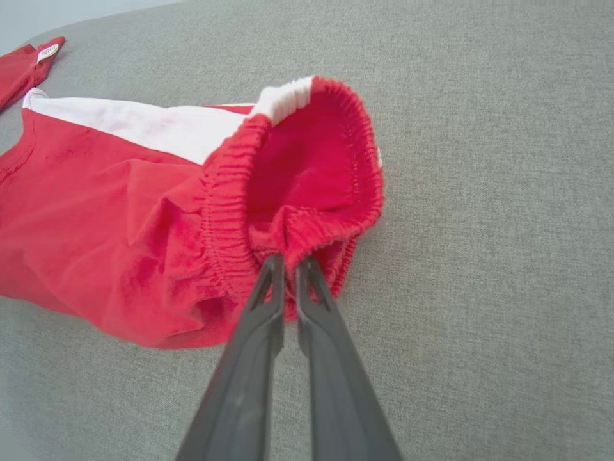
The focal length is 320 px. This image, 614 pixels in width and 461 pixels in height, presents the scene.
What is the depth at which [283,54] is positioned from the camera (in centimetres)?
24.5

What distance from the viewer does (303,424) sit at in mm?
144

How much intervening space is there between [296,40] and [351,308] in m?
0.22

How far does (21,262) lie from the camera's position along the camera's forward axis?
18.3 cm

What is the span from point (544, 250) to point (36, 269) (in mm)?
273

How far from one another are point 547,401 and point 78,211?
26.7cm

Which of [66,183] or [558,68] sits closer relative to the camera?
[558,68]

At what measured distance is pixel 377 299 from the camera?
155mm

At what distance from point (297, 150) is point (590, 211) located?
145mm

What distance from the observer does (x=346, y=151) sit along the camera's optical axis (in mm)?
122

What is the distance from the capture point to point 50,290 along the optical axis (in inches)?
6.74

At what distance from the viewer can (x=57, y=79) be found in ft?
1.05

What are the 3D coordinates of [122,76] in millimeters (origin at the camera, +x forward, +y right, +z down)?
(285, -175, -146)

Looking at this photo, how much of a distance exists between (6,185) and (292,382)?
0.25 metres

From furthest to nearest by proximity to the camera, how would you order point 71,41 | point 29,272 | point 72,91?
point 71,41
point 72,91
point 29,272

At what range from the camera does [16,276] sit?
0.605 ft

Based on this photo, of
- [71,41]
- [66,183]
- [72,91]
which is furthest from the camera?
[71,41]

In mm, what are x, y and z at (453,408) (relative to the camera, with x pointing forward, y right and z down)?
(135, 64, 77)

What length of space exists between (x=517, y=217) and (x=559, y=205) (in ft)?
0.07

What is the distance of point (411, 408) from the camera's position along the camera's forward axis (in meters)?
0.14

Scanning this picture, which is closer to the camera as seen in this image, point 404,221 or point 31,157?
point 404,221

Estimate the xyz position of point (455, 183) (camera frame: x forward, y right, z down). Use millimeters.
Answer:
(168, 80, -25)
